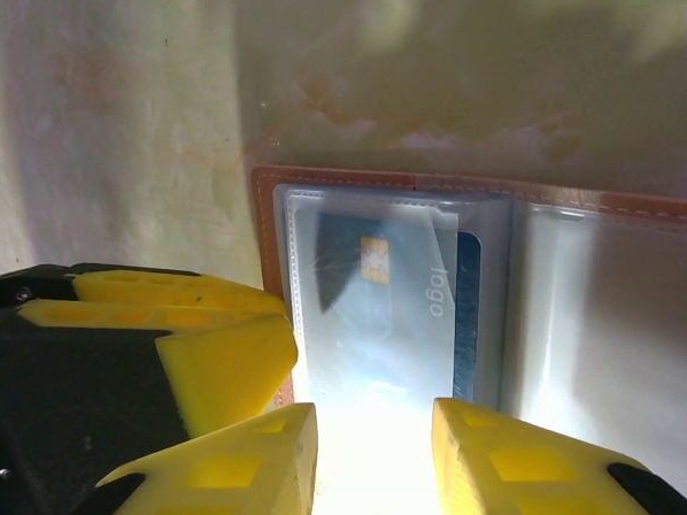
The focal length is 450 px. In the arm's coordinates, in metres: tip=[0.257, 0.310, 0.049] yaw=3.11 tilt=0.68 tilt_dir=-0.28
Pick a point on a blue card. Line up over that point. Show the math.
Blue card: at (466, 315)
Spot straight below the gripper: (424, 378)
Offset right in the image ≈ 0.009 m
Offset up in the image ≈ 0.018 m
Image right, in the arm's axes = (cos(yaw), sin(yaw)) = (cos(3.11), sin(3.11)) = (-1.000, 0.032)
Image up, in the arm's axes = (-sin(yaw), cos(yaw)) = (-0.032, -1.000)
Move = offset right · image right + offset up · image up = 0.009 · (-1.000, 0.032) + 0.018 · (-0.032, -1.000) = (-0.010, -0.018) m
New position = tip + move = (0.257, 0.310) + (-0.010, -0.018) = (0.247, 0.292) m
Distance to move = √((-0.010)² + (-0.018)²) = 0.021 m
Lined up before moving (within 0.02 m)? 0.021 ≥ 0.02, so no
